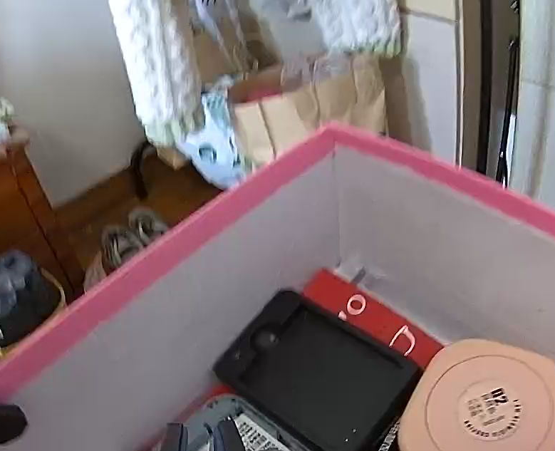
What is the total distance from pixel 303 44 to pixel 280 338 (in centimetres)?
116.0

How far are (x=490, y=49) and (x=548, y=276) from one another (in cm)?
53.9

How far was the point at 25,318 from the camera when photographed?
2.883ft

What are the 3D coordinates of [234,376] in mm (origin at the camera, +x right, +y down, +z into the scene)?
(-21, 75, 256)

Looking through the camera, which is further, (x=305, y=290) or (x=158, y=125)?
(x=158, y=125)

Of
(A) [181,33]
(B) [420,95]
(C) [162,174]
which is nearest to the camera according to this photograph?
(A) [181,33]

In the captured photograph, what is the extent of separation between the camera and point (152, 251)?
20.5cm

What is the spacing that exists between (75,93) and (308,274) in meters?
1.262

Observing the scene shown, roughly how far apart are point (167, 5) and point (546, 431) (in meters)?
0.817

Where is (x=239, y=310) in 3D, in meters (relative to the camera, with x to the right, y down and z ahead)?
(-0.019, 0.042, 0.262)

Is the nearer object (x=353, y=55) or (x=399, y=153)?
(x=399, y=153)

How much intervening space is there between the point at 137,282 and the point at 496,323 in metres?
0.167

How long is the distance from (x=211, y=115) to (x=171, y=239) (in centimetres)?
95.7

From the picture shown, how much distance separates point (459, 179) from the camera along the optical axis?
221mm

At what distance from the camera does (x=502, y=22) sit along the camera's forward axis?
1.009 m

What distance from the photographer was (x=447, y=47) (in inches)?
41.00

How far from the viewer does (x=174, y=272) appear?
217 millimetres

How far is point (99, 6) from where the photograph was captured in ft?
4.249

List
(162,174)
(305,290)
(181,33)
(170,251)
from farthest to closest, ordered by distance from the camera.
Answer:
(162,174) > (181,33) > (305,290) > (170,251)

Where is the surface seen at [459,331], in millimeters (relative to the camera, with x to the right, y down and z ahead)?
(94, 51, 258)

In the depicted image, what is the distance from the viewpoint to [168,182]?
1650mm

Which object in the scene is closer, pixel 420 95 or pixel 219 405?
pixel 219 405

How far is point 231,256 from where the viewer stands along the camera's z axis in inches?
9.51
